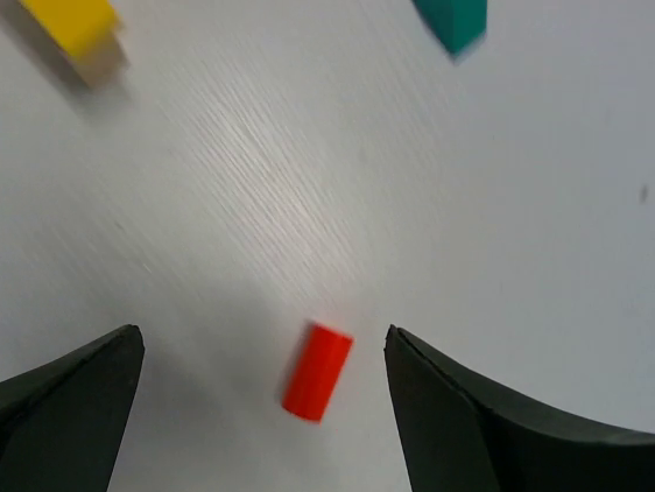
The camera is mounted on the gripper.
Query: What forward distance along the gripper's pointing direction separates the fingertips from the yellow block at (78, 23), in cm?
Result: 10.2cm
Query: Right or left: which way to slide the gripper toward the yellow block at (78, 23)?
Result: left
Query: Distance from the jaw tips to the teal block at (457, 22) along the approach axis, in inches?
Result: 7.2in
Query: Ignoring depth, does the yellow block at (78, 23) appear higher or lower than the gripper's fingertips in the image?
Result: higher
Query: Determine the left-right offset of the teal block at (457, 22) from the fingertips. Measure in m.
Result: right 0.100m
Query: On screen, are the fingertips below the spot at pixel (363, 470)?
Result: no
